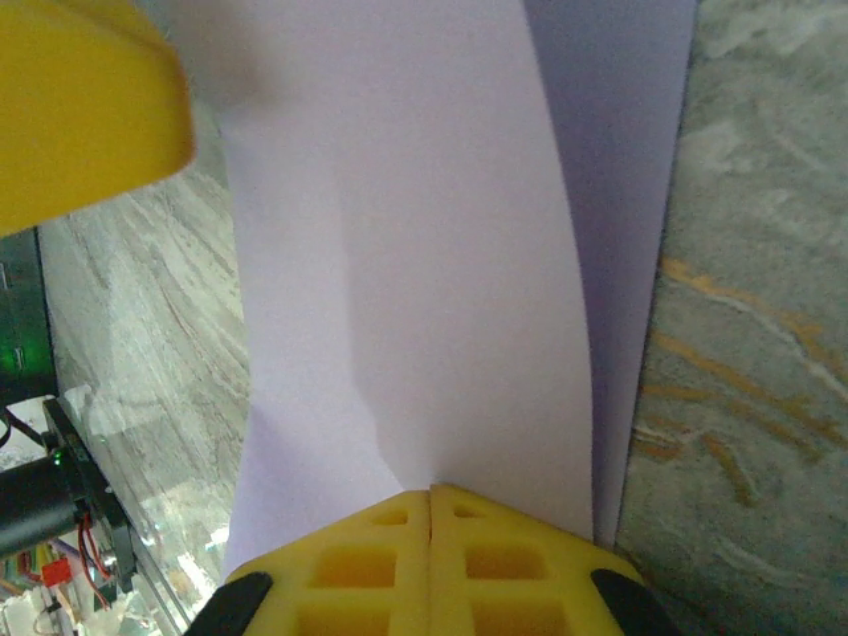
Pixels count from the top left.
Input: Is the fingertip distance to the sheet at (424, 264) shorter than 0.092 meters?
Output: yes
